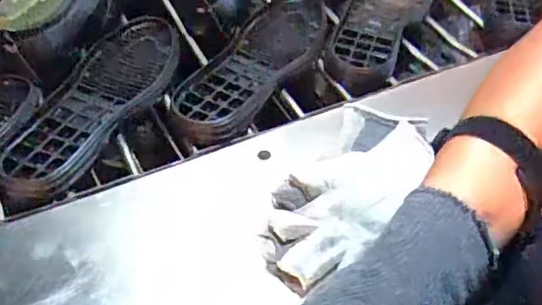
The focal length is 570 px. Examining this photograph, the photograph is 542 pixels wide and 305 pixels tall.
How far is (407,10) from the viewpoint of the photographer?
2.592 ft

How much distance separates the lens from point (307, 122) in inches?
23.71

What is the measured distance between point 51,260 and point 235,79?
29.9 cm

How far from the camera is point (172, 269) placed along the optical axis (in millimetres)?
473

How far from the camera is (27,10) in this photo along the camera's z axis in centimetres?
63.8

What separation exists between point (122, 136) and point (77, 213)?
4.49 inches

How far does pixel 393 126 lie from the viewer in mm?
571

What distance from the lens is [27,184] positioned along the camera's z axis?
1.784ft

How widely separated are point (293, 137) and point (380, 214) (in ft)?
0.42

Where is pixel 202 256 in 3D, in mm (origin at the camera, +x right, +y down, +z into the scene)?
(-57, 87, 479)

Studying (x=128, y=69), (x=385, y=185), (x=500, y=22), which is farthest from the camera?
(x=500, y=22)

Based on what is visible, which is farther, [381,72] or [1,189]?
[381,72]

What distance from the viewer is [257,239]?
49.0 centimetres

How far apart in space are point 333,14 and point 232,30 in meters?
0.14

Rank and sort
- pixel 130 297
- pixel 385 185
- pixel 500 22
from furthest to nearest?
pixel 500 22
pixel 385 185
pixel 130 297

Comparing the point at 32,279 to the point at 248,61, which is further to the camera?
the point at 248,61

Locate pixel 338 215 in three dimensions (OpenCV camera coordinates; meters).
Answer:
(0.060, 0.056, 0.502)

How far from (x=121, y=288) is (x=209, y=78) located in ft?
0.94

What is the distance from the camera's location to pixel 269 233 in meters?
0.49

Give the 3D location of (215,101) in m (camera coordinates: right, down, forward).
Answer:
(-0.061, -0.057, 0.638)

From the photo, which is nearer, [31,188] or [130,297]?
[130,297]

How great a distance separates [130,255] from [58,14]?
1.063ft

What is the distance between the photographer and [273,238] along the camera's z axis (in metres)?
0.49
